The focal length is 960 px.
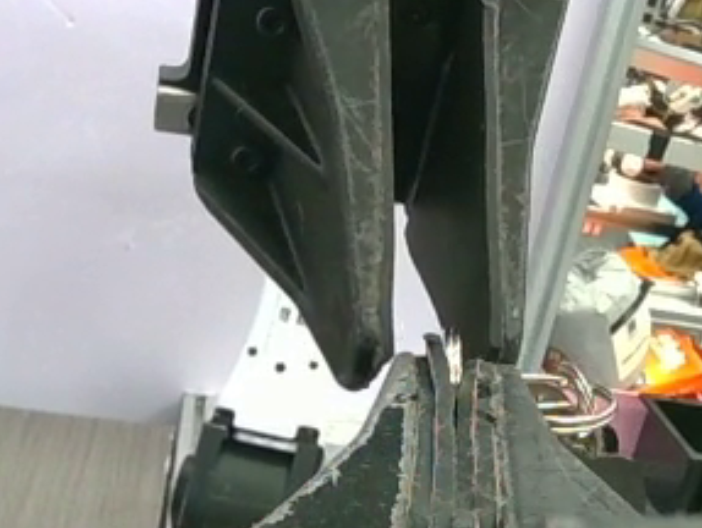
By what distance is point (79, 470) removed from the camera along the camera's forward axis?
74.4cm

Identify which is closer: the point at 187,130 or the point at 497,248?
the point at 497,248

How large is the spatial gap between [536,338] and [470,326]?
2.374ft

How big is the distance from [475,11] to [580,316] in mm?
734

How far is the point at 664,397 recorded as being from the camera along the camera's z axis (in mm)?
872

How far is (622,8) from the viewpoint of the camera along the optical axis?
0.778 metres

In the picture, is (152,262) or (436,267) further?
(152,262)

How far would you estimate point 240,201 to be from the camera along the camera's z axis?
19.8 centimetres

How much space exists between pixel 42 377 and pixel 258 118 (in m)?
0.703

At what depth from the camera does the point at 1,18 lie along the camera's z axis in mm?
748

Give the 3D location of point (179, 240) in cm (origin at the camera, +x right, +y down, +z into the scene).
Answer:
(-13.9, -1.9, 82.0)

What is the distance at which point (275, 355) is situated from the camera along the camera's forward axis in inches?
21.43

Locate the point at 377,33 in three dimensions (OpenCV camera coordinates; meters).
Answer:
(0.005, -0.040, 0.165)

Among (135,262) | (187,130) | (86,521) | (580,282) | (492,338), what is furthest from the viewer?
(580,282)

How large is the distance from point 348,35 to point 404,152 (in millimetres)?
43

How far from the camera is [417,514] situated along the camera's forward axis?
8.8cm

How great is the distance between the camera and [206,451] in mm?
522

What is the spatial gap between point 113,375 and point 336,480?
0.784 m

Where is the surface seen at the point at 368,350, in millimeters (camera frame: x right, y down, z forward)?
(3, 14, 151)

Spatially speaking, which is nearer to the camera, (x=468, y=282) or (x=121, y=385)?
(x=468, y=282)

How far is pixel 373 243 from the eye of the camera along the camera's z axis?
154 millimetres

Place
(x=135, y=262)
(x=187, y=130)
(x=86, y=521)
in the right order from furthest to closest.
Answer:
(x=135, y=262)
(x=86, y=521)
(x=187, y=130)
